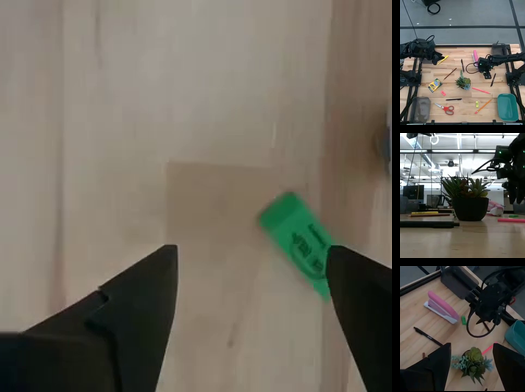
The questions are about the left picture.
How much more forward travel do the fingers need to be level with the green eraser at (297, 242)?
Around 1.7 in.

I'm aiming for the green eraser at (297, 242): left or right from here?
Right.

